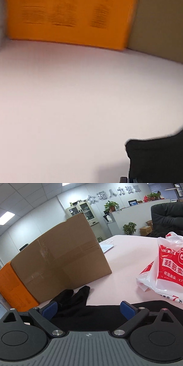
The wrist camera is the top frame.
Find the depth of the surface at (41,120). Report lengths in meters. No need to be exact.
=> roughly 0.22m
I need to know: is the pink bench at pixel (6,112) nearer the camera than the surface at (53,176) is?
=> no
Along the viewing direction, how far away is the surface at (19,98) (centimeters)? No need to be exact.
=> roughly 24cm
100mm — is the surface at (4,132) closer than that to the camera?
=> no
